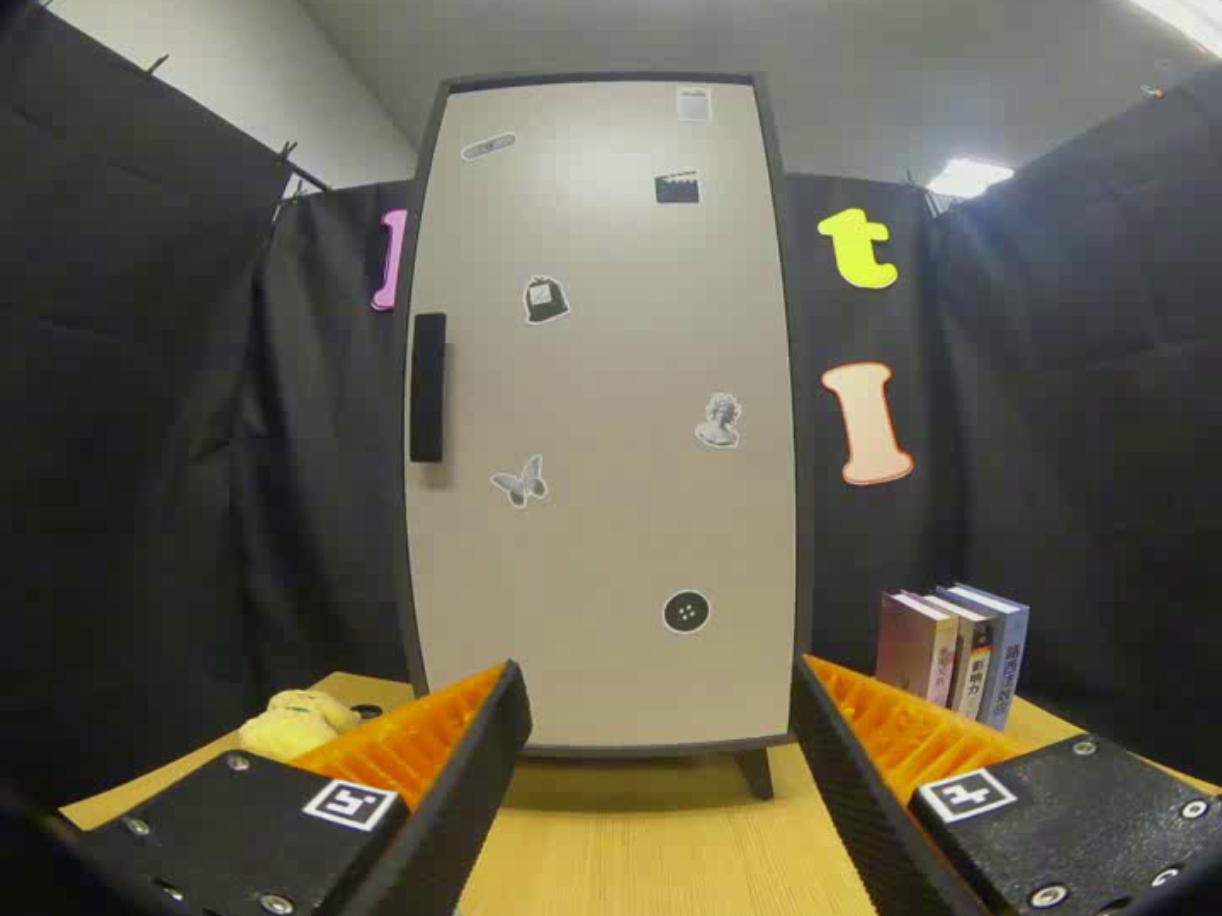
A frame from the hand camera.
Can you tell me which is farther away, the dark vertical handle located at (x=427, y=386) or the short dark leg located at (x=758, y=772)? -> The short dark leg.
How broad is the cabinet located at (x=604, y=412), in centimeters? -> 33.8 centimeters.
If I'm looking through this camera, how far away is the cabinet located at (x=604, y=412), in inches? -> 18.6 inches.
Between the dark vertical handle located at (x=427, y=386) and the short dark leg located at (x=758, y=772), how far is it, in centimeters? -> 61.2 centimeters.
